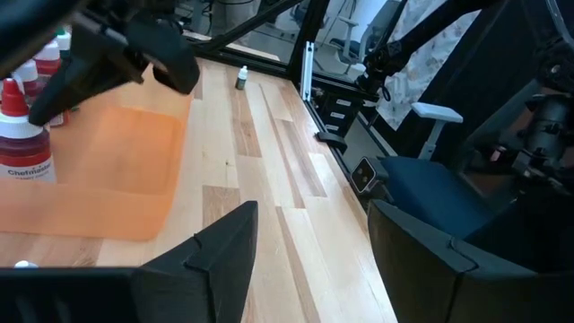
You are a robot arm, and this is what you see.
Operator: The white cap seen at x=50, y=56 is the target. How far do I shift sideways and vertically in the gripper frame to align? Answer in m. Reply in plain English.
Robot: The sideways and vertical offset from the gripper's axis to the white cap seen at x=50, y=56 is 0.261 meters to the left and 0.059 meters up.
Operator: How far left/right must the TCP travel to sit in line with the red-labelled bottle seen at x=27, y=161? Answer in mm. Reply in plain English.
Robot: The lateral move that lines the hand up with the red-labelled bottle seen at x=27, y=161 is 222 millimeters to the left.
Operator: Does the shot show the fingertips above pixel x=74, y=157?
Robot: No.
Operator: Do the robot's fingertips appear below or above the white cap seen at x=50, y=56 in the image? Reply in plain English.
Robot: In the image, the robot's fingertips are below the white cap seen at x=50, y=56.
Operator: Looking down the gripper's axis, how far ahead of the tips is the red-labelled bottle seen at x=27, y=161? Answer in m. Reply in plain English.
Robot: Along where the gripper points, the separation between its tips and the red-labelled bottle seen at x=27, y=161 is 0.122 meters.
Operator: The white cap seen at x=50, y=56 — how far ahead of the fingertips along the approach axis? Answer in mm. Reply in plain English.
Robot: To be level with the white cap seen at x=50, y=56, the gripper must still advance 224 millimeters.
